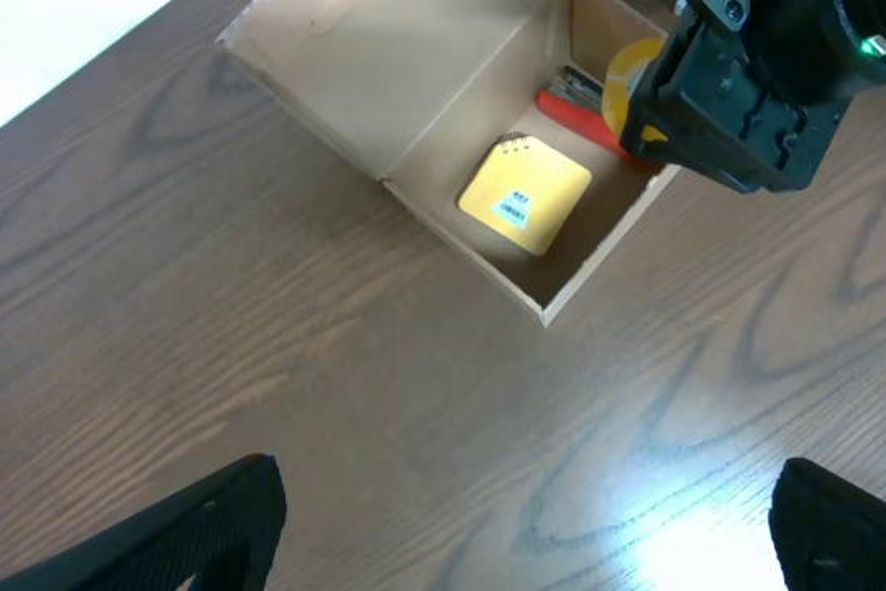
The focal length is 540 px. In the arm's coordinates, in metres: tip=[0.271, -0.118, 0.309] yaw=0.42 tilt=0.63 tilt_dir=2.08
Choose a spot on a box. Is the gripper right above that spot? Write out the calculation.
Box: at (411, 76)
Spot straight below the gripper: (547, 411)
Gap right in the image ≈ -0.090 m
Gap up in the image ≈ 0.222 m
Image right, in the arm's axes = (cos(yaw), sin(yaw)) = (cos(0.42), sin(0.42)) = (0.913, 0.408)
Image up, in the arm's axes = (-sin(yaw), cos(yaw)) = (-0.408, 0.913)
Move = gap right × image right + gap up × image up = -0.090 × (0.913, 0.408) + 0.222 × (-0.408, 0.913) = (-0.173, 0.166) m
Target = tip + move = (0.271, -0.118) + (-0.173, 0.166) = (0.098, 0.048) m
Distance to move = √((-0.173)² + 0.166²) = 0.240 m
Lined up (within 0.02 m)? 0.240 ≥ 0.02, so no
